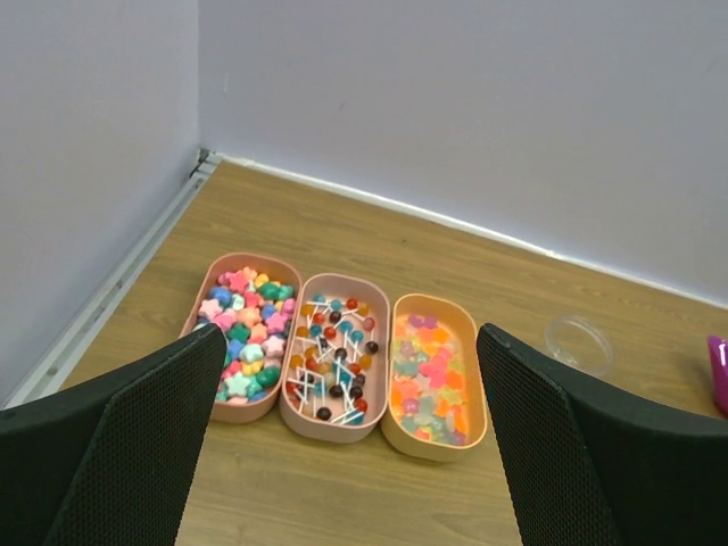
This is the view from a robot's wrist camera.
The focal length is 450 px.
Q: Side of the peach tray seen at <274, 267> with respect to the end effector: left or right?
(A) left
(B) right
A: A
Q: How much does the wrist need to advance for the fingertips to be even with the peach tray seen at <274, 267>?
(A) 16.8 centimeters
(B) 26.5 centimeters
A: B
